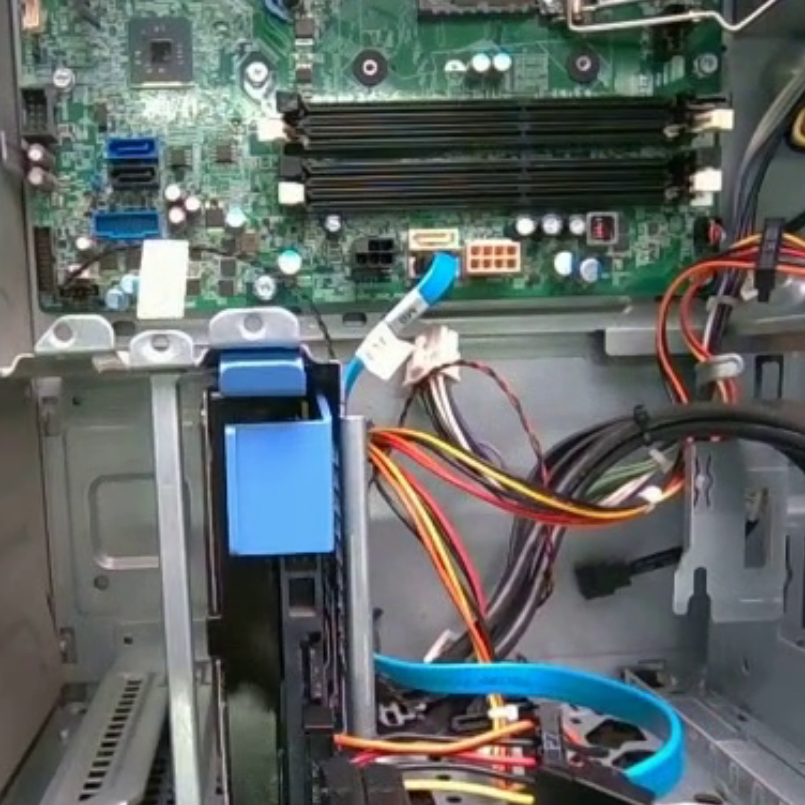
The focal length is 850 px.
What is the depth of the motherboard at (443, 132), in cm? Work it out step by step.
Real span ~ 23.2 cm
Edge pixels: (22, 132), (714, 132)
Span in pixels = 714 - 22 = 692 px
Distance = focal length * real span / span in pixels = 850 * 23.2 / 692 = 28.5 cm
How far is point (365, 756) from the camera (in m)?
0.173
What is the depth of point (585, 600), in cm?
33.3
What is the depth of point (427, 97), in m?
0.290
